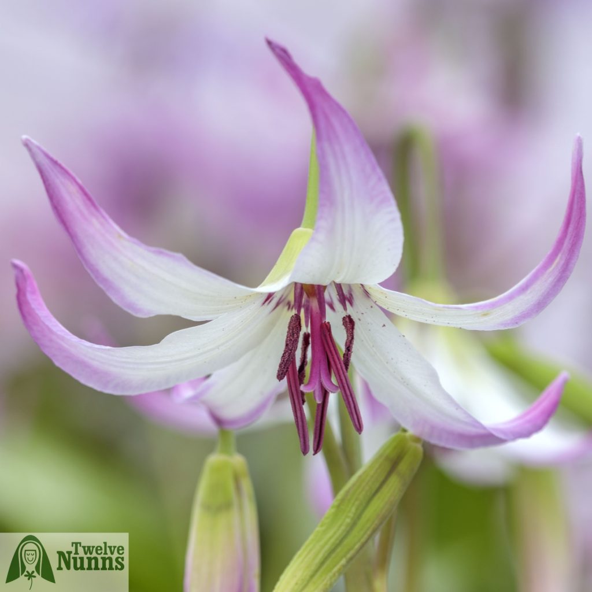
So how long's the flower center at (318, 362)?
In the real world, the longest dimension of the flower center at (318, 362) is about 1.9 centimeters.
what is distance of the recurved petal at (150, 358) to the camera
The distance between the lens and the recurved petal at (150, 358) is 12.7 centimeters.
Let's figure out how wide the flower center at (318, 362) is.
The width across the flower center at (318, 362) works out to 0.8 centimeters.
